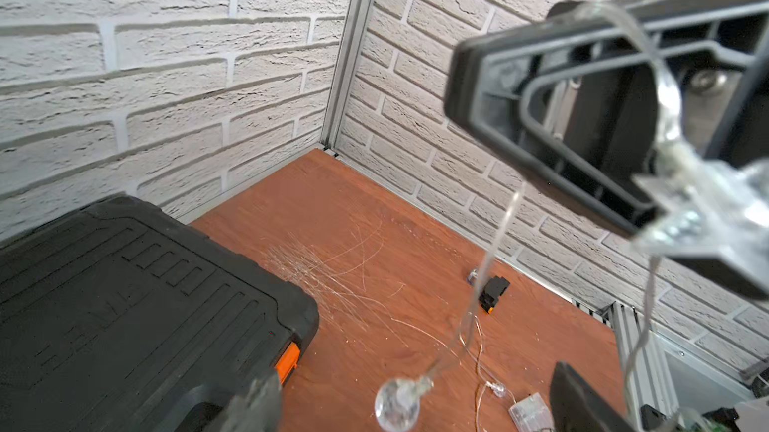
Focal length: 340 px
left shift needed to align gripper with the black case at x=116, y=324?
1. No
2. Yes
2. Yes
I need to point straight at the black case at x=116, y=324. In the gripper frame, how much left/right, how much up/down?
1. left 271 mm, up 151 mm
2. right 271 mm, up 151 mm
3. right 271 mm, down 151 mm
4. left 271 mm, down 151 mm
4. left 271 mm, down 151 mm
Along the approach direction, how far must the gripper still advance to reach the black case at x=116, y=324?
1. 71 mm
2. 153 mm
2. 153 mm
